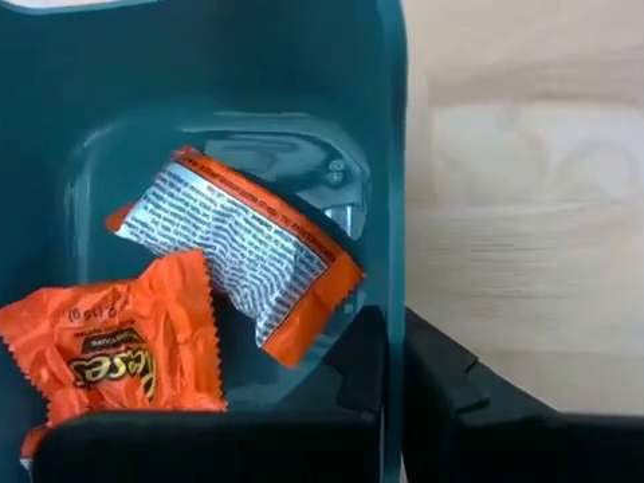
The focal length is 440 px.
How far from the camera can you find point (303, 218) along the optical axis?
139mm

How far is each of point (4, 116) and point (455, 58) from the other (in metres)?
0.155

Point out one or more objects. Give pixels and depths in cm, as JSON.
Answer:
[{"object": "orange candy", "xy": [101, 356], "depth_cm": 14.2}]

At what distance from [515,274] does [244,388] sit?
10.0cm

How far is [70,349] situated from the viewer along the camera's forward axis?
5.63 inches

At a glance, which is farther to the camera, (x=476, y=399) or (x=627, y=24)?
(x=627, y=24)

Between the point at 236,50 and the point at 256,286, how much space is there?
7.6cm

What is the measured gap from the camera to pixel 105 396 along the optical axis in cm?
14.0

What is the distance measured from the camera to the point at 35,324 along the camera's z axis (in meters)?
0.145

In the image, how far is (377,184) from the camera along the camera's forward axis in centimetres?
14.4

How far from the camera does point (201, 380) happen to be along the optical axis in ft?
0.433

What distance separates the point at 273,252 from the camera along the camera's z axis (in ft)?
0.448

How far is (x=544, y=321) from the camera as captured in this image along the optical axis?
13.0 centimetres

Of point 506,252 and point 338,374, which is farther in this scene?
point 506,252

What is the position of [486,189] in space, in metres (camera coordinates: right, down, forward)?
(0.053, -0.017, 0.138)

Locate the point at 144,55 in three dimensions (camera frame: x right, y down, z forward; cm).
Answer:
(-6.0, -6.3, 15.0)

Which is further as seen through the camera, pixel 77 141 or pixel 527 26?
pixel 77 141

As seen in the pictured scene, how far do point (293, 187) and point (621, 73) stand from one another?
109mm
